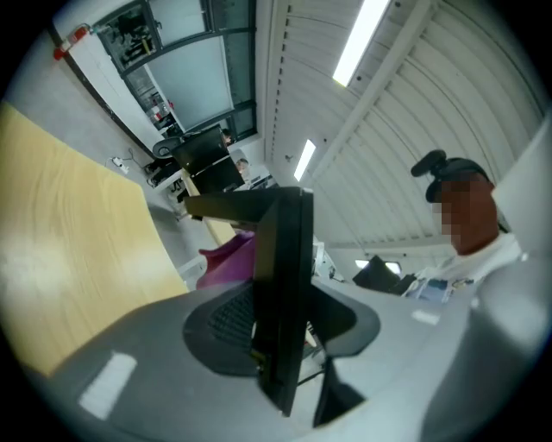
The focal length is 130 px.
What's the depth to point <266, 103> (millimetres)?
About 2209 mm from the camera.
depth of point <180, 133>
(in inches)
It's roughly 78.3 in from the lens.
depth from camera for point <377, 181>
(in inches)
59.9 in from the camera.
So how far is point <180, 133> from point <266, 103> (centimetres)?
It comes to 187.7 cm.
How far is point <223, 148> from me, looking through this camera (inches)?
Its depth is about 42.2 in.
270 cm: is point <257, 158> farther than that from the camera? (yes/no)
yes
